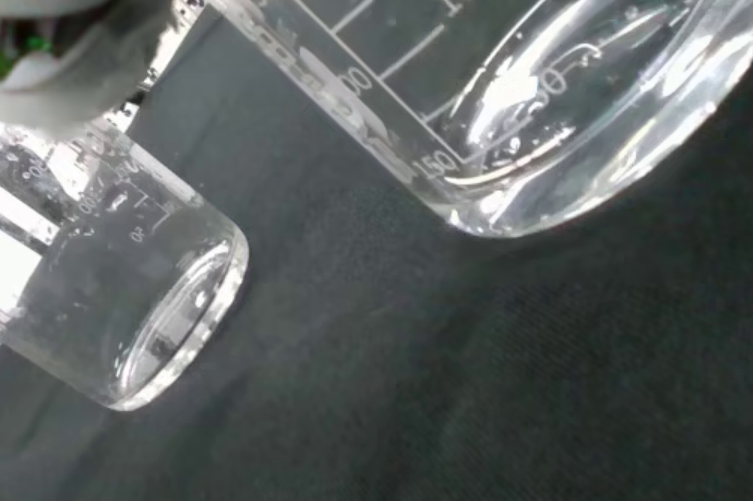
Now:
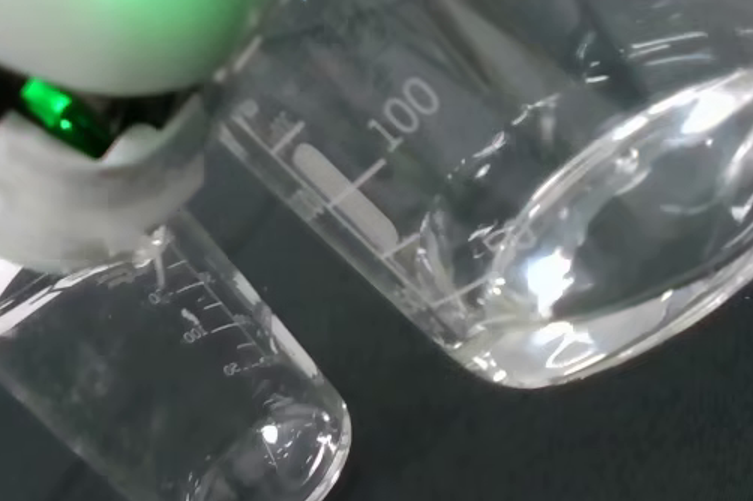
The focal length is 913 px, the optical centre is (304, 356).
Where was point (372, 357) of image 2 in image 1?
[275, 187]
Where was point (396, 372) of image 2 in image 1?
[292, 188]
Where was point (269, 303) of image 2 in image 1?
[204, 194]
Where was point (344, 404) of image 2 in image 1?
[243, 230]
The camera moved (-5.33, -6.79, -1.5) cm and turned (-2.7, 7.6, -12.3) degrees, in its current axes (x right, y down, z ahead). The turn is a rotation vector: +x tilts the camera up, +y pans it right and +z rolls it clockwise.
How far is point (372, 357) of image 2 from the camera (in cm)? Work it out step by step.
Match in image 1: (275, 187)
Lens distortion: small
With the camera's turn undone = (275, 187) rotated by (2.7, -7.6, 12.3) degrees = (195, 125)
Shift in y = 125 - 357 = -232 px
Pixels from centre = 125 - 356 = -231 px
Depth = (focal length · move down - pixels from centre · move ahead) / shift = (913 · (-6.79) - (-231) · (-1.5)) / (-232) = (-6199.27 - 346.5) / (-232) = -6545.77 / (-232) = 28.2 cm
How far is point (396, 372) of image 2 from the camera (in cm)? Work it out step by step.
Match in image 1: (292, 188)
Lens distortion: small
With the camera's turn undone = (292, 188) rotated by (2.7, -7.6, 12.3) degrees = (212, 130)
Shift in y = 130 - 372 = -242 px
Pixels from centre = 130 - 356 = -226 px
Depth = (focal length · move down - pixels from centre · move ahead) / shift = (913 · (-6.79) - (-226) · (-1.5)) / (-242) = (-6199.27 - 339) / (-242) = -6538.27 / (-242) = 27.0 cm
